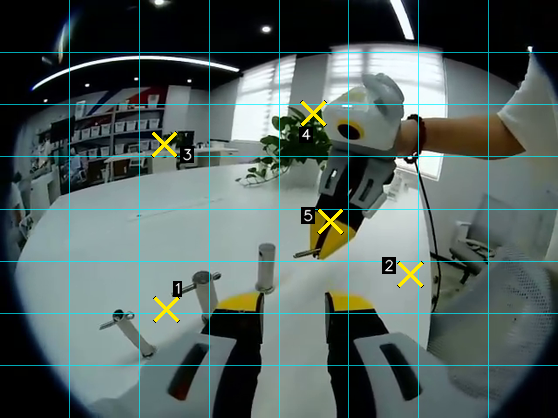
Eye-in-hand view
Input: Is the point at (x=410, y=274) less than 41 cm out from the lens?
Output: yes
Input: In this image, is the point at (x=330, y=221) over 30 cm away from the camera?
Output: no
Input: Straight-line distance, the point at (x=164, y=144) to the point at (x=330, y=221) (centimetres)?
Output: 357.9 cm
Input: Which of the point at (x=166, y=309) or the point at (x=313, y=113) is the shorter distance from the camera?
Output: the point at (x=166, y=309)
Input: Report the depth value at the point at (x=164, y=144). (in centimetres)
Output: 260.1 cm
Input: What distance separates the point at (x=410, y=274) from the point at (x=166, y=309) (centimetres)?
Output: 38.7 cm
